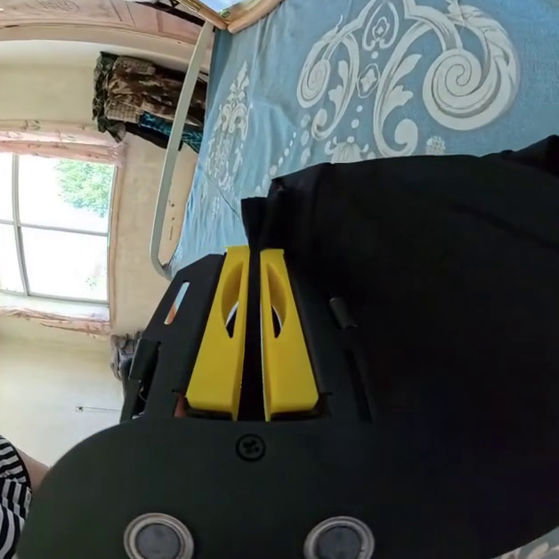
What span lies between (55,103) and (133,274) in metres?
2.534

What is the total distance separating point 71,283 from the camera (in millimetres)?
3080

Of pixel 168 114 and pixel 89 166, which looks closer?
pixel 168 114

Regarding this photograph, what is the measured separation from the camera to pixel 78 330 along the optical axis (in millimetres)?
3114

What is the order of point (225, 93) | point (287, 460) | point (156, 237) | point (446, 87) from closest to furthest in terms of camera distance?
point (287, 460) → point (446, 87) → point (225, 93) → point (156, 237)

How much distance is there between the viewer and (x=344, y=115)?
0.209 m

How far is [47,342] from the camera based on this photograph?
9.658 feet

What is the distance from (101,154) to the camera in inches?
84.25

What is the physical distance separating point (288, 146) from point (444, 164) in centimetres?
21.7

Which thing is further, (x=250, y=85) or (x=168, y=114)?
(x=168, y=114)

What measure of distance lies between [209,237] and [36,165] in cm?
337.4

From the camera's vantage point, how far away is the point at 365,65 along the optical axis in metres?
0.177

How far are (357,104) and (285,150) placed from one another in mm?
126

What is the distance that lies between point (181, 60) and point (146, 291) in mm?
3214

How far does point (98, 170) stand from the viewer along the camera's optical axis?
2.372 meters

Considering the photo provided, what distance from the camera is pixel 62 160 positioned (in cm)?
207.5

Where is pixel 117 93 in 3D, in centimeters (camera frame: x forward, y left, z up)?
(132.4, 123.2, 141.7)

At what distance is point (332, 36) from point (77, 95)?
311.2cm

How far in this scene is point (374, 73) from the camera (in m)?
0.171

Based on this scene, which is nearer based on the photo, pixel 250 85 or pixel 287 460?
pixel 287 460

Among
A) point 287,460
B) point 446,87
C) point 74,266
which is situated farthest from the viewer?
point 74,266

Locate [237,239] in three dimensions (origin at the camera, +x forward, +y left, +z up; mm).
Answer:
(425, 73, 68)

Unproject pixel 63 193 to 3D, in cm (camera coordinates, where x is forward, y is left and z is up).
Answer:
(232.4, 275.4, 105.1)
